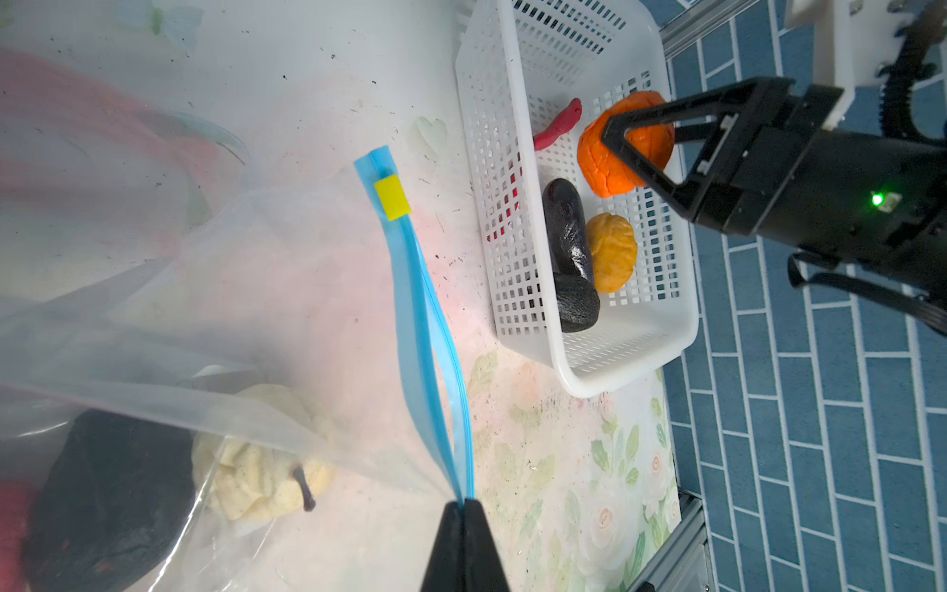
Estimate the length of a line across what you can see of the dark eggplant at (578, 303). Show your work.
Real size ≈ 5.1 cm
Opposite edges: (574, 275), (583, 329)
Size in pixels = √((583 − 574)² + (329 − 275)²) = 55 px
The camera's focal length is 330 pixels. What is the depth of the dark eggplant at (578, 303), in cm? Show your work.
Distance = focal length × real size / size in pixels = 330 × 5.1 / 55 = 30.6 cm
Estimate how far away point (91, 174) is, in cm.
18.1
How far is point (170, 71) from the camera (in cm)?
20.4
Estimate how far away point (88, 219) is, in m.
0.180
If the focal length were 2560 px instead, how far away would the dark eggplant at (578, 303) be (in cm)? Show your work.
Distance = focal length × real size / size in pixels = 2560 × 5.1 / 55 = 237.4 cm
